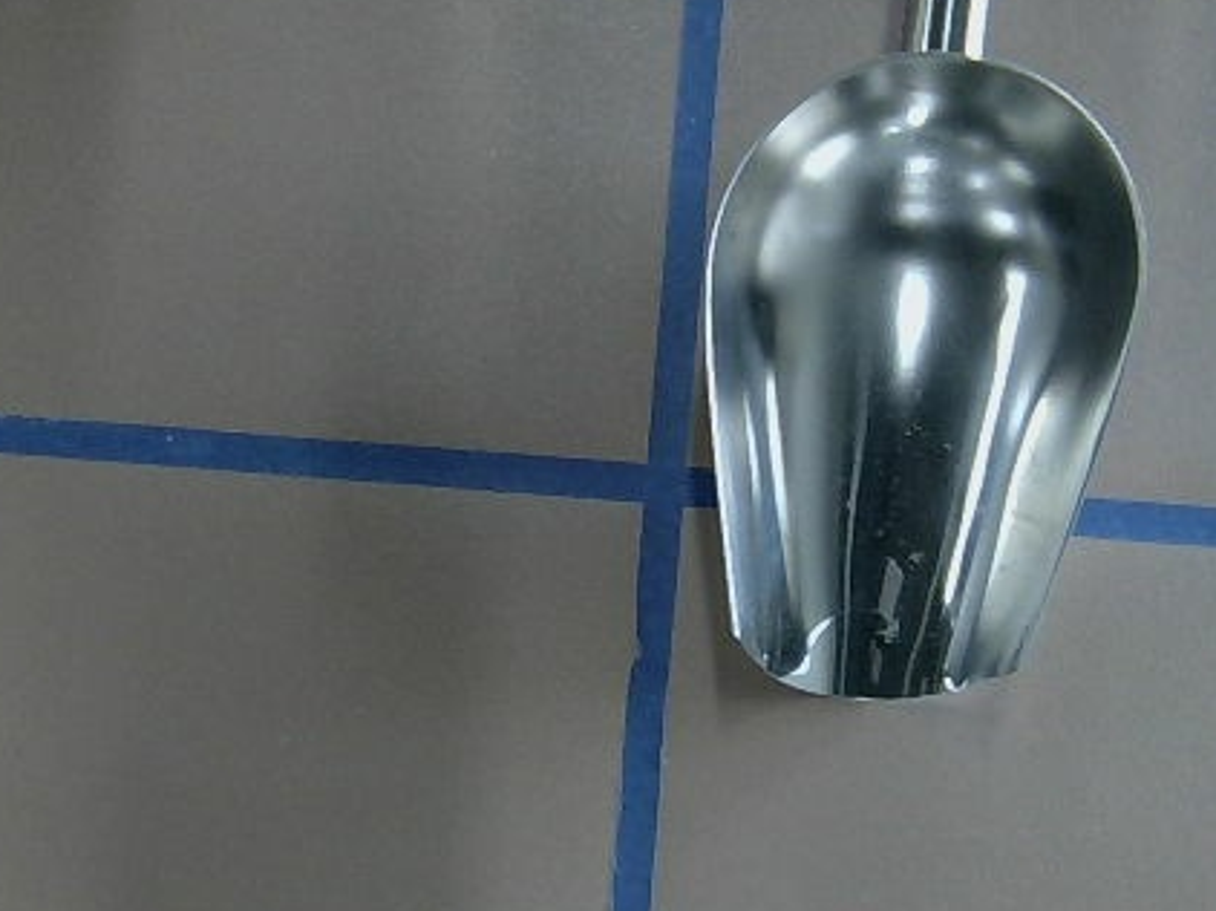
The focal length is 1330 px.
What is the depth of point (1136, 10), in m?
0.343
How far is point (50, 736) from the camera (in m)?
0.334
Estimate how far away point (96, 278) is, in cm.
34.2
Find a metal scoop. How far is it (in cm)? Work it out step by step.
Location: (923, 246)
Endpoints: (707, 281), (1136, 281)
Size in the image = 1136 - 707 = 429 px
Real size ≈ 9.5 cm
Depth = focal length * real size / size in the image = 1330 * 9.5 / 429 = 29.5 cm
